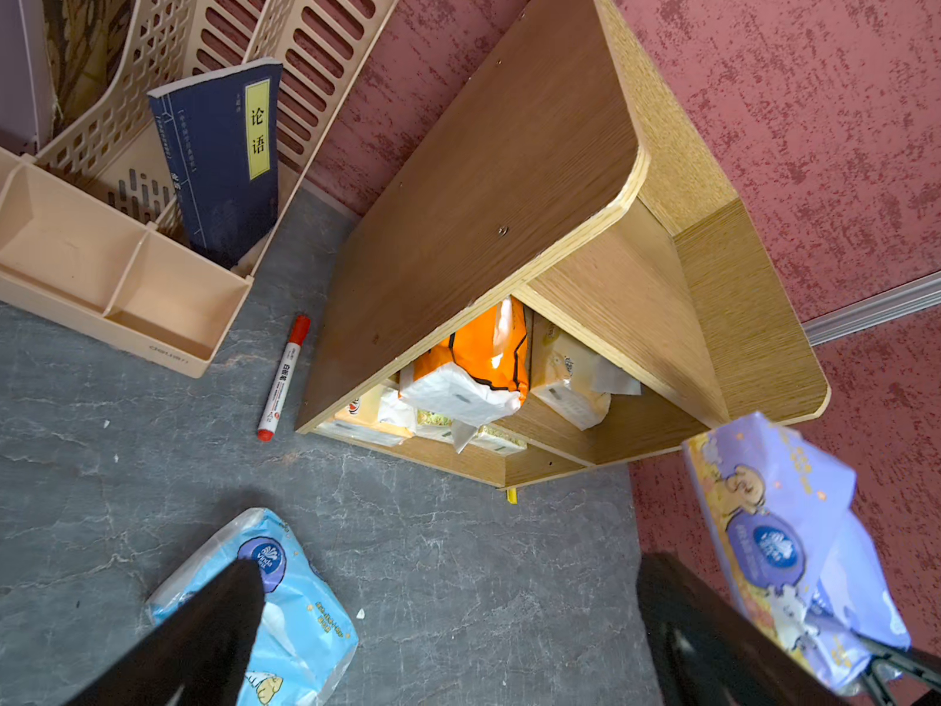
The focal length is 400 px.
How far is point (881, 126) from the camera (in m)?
0.472
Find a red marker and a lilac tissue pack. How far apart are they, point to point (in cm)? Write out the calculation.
Red marker: pixel (269, 420), depth ≈ 40.7 cm
Lilac tissue pack: pixel (798, 560), depth ≈ 22.3 cm
Gap in the image plane ≈ 38.6 cm
Depth gap = 40.7 - 22.3 = 18.4 cm
Total distance = √(gap in the image plane² + depth gap²) = √(38.6² + 18.4²) = 42.8 cm
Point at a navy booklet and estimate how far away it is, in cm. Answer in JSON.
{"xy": [214, 111], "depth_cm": 33.7}
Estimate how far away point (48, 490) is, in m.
0.300
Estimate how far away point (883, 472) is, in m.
0.623
